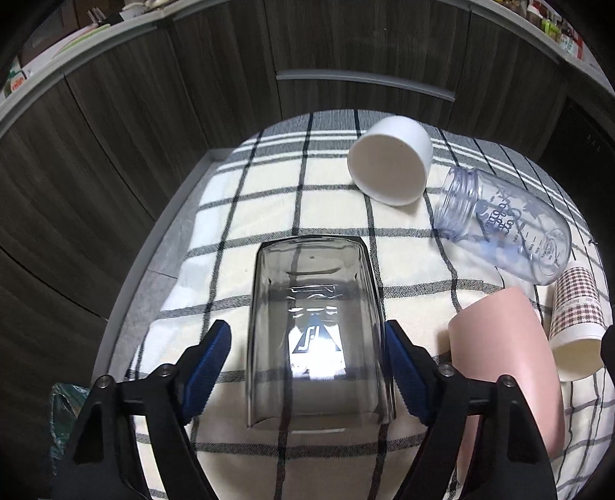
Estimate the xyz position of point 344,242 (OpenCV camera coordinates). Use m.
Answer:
(0.020, -0.009, 0.118)

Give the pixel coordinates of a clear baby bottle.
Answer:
[504, 227]

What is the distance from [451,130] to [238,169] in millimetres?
775

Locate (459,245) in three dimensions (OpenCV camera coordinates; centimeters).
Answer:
(13.2, -1.3, 17.1)

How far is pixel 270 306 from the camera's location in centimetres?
10.4

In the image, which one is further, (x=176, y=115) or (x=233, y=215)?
(x=176, y=115)

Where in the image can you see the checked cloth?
(269, 215)

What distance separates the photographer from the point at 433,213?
18.9 cm

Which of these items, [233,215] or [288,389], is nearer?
[288,389]

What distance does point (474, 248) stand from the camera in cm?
16.8

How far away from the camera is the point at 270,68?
1.920 ft

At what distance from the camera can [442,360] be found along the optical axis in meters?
0.13

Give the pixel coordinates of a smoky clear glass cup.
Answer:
(315, 335)

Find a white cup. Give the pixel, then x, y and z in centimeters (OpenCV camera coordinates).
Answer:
[390,162], at (6.6, -7.7, 16.3)

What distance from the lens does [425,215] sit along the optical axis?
0.620ft

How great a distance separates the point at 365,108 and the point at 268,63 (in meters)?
0.36

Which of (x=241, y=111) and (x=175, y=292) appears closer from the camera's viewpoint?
(x=175, y=292)

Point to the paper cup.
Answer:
[577, 323]

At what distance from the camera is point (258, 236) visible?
0.616 feet

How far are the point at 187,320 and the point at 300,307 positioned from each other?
10.3 cm

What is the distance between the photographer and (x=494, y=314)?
0.09m

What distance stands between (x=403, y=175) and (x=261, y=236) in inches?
4.87

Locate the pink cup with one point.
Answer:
(507, 362)
